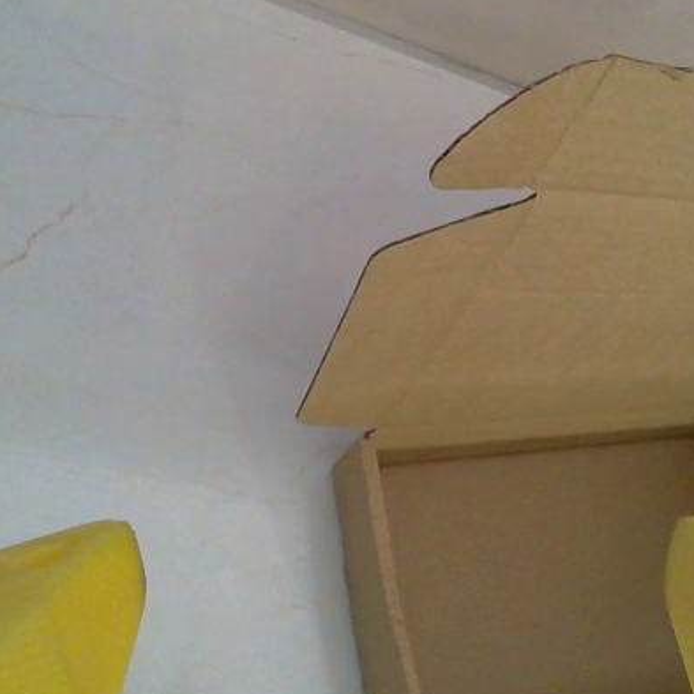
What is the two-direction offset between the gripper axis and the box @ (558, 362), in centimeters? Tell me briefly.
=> Move the gripper 7.0 cm right and 8.7 cm down.
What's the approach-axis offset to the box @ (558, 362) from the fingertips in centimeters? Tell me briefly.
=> 19.4 cm along the approach axis.
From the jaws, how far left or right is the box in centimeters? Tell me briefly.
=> Looks like 7.0 cm right.
